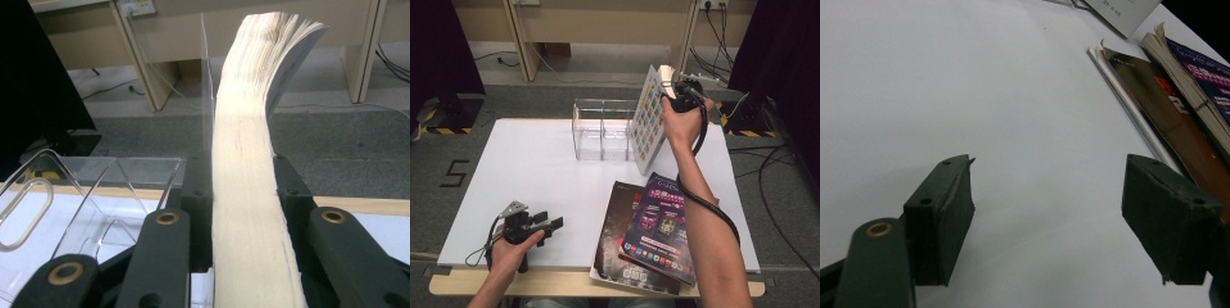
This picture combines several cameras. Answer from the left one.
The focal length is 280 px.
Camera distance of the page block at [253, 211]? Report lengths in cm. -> about 7.6 centimetres
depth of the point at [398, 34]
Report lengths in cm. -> about 122.1 centimetres
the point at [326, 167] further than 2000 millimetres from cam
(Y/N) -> N
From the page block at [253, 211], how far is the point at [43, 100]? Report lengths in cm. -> about 158.5 centimetres
